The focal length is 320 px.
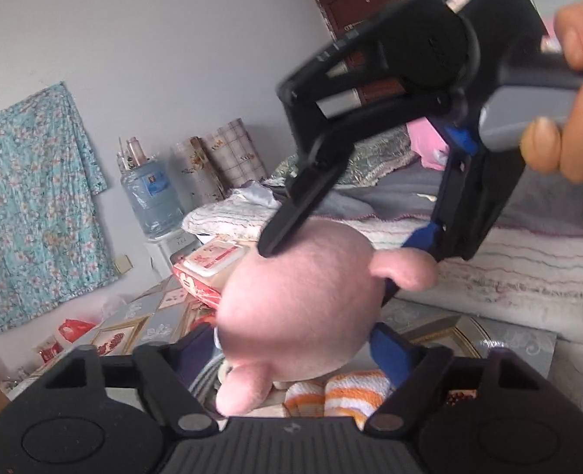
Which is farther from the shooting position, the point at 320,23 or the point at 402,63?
the point at 320,23

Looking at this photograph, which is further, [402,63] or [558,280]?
[558,280]

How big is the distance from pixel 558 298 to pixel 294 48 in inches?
103.67

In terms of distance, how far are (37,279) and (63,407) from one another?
1.933 m

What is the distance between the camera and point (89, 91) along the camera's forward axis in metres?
1.514

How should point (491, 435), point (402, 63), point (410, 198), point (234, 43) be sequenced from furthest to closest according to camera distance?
point (234, 43) → point (410, 198) → point (402, 63) → point (491, 435)

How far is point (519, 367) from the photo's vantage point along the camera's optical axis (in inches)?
2.70

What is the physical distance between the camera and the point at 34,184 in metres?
1.372

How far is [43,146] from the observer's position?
138.5 centimetres

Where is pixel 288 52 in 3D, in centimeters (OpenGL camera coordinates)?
(-2.7, 145.0, -227.0)

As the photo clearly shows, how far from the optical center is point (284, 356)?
140 mm

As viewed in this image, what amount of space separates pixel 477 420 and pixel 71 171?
197.3 centimetres

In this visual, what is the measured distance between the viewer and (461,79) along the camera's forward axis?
0.393 ft

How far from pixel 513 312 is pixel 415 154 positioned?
0.589 m

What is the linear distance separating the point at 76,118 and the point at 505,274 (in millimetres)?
2025

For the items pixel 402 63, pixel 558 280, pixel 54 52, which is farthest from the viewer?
pixel 54 52

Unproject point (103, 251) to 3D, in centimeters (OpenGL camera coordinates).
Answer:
(-105.9, -7.3, -161.8)

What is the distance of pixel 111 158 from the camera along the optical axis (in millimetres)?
1636

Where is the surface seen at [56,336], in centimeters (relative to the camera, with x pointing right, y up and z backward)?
(-136.4, -56.0, -146.1)

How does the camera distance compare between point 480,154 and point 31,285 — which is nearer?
point 480,154

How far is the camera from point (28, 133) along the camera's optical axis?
4.336ft

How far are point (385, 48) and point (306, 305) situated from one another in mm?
114

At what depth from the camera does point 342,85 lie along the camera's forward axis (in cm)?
11.1
